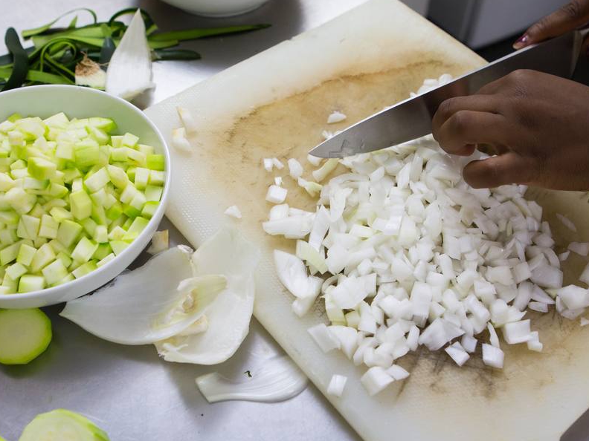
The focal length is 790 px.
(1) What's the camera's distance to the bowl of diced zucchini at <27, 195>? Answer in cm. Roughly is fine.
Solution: 45
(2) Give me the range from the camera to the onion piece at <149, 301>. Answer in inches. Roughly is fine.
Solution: 19
